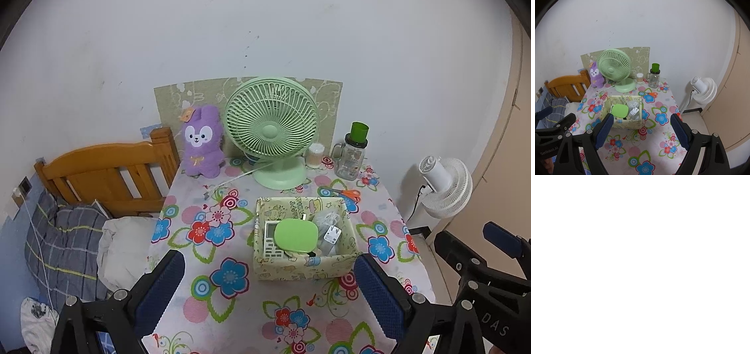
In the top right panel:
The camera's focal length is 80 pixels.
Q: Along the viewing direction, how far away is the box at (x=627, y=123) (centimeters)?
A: 34.3 centimeters.
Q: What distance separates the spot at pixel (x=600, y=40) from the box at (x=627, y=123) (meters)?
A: 0.601 meters.
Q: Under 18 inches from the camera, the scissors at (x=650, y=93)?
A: No.
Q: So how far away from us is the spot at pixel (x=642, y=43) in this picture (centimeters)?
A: 53.6 centimeters.
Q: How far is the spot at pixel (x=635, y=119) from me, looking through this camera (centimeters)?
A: 42.2 centimeters.
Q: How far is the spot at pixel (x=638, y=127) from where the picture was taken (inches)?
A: 14.9 inches.
